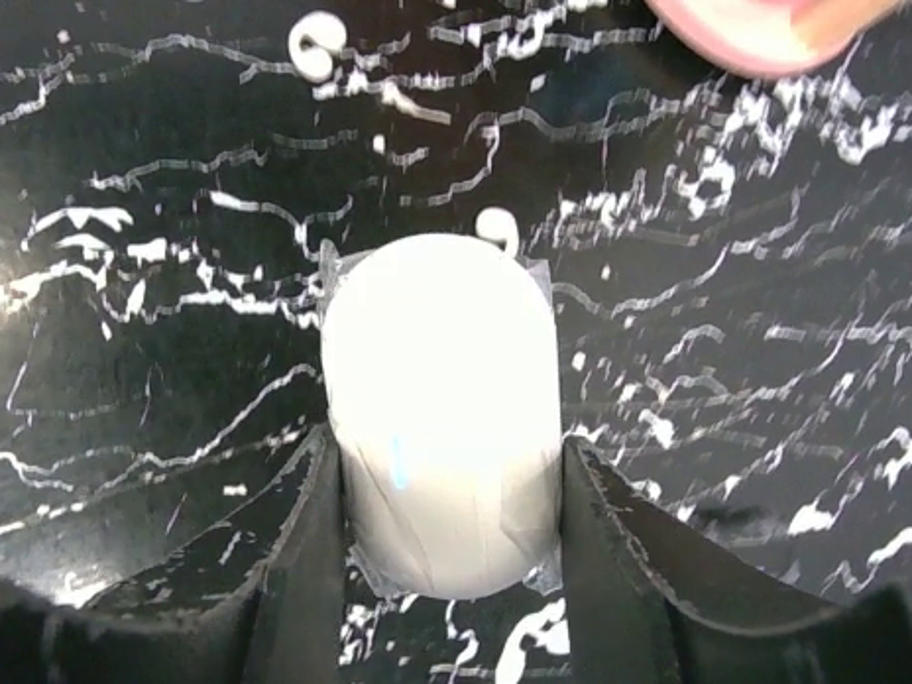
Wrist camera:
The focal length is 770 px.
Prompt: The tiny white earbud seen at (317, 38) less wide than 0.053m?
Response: yes

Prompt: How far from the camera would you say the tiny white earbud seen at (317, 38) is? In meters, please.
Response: about 0.35m

